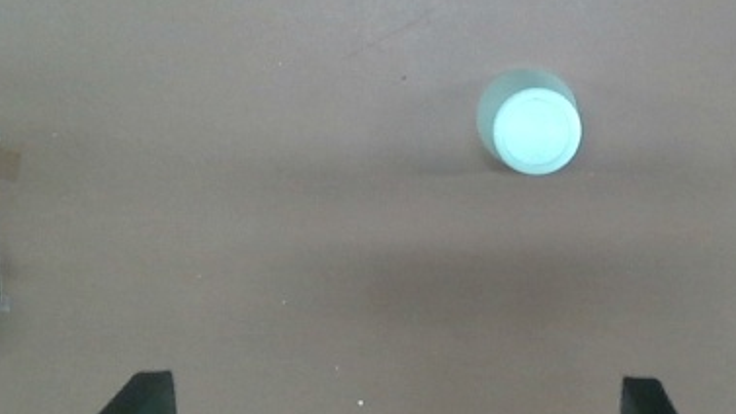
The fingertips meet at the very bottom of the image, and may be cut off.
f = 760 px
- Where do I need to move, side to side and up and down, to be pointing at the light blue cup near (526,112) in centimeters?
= right: 5.8, up: 2.8
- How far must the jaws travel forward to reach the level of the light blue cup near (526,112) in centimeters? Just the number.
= 31.7
